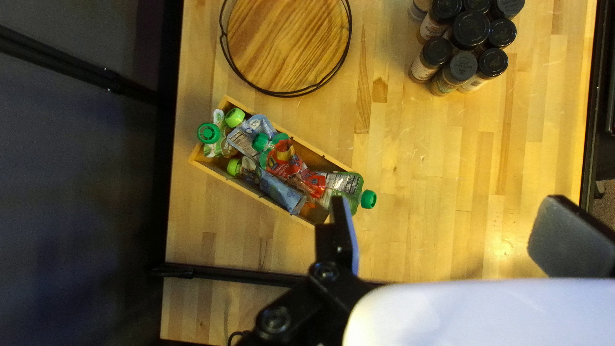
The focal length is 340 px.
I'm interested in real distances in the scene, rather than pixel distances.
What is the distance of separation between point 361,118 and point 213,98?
0.958 feet

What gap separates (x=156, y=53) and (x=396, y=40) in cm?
60.4

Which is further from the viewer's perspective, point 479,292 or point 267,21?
point 267,21

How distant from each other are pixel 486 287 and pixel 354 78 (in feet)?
1.985

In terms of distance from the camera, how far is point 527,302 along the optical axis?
0.244 ft

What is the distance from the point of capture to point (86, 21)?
649mm

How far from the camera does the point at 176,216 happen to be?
677 mm

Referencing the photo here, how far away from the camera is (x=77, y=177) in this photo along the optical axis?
636 millimetres

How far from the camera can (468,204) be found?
0.624 metres

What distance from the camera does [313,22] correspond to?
623mm

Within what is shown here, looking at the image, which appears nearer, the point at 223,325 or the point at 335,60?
the point at 335,60

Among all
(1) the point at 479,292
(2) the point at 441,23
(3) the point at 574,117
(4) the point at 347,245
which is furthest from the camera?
(3) the point at 574,117

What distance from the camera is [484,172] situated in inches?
24.43

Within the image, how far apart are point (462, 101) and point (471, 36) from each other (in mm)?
147

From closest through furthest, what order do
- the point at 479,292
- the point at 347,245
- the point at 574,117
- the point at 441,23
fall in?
the point at 479,292 → the point at 347,245 → the point at 441,23 → the point at 574,117

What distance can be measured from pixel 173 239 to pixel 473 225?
58.1 centimetres

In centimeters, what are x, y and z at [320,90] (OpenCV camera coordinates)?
(2.8, -17.1, 64.7)

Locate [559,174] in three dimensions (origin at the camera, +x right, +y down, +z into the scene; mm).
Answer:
(461, -9, 609)

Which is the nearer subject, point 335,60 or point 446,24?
point 446,24

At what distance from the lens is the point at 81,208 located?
0.645 meters

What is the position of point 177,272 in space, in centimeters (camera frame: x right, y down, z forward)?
(-24.5, 17.8, 64.4)

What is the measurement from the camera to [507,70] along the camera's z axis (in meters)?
0.615

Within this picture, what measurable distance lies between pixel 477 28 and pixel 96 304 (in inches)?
33.75
